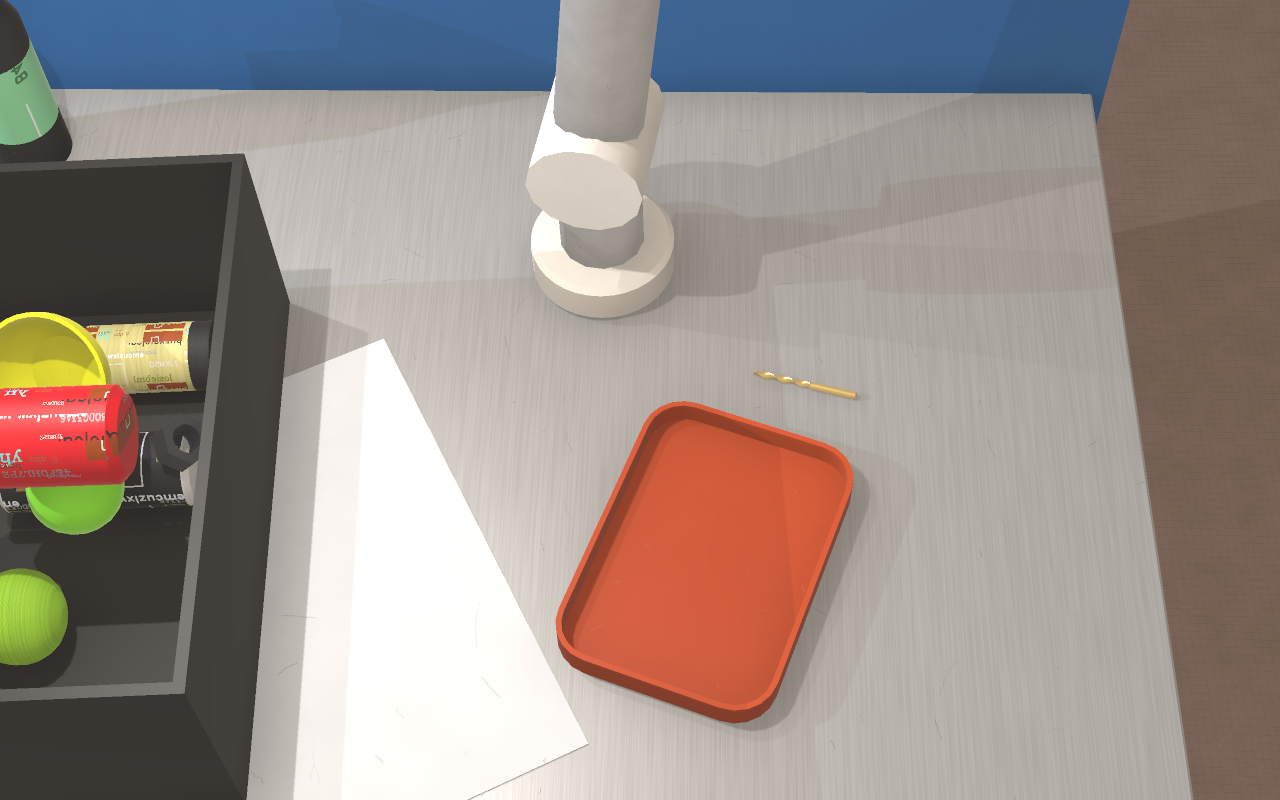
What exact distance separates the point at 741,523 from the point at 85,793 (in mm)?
465

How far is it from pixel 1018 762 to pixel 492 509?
15.59 inches

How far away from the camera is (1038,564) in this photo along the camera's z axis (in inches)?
49.30

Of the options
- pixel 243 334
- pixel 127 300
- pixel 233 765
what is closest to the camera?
pixel 233 765

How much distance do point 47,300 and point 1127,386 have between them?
800 millimetres

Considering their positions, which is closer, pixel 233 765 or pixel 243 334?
pixel 233 765

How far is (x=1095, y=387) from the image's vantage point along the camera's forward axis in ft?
4.367

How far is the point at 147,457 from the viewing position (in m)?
1.251

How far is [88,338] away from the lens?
117.0 cm

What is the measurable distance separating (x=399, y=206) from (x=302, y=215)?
0.250 feet

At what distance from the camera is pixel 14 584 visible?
3.897ft

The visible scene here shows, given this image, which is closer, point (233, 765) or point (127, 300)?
point (233, 765)

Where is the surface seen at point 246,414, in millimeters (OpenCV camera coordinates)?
(-262, 10, 1221)

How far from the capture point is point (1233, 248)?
216.7 cm

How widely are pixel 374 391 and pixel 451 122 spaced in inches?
10.49

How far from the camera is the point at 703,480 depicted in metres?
1.292

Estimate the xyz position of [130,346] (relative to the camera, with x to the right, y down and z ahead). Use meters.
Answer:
(-0.363, -0.038, 1.306)

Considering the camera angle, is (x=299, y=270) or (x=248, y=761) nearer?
(x=248, y=761)

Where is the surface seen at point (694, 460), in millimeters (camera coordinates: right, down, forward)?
(39, 43, 1301)

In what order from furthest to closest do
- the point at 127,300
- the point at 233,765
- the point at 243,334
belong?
the point at 127,300, the point at 243,334, the point at 233,765

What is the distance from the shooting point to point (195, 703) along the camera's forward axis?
105.2 centimetres

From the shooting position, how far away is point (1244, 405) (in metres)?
2.045
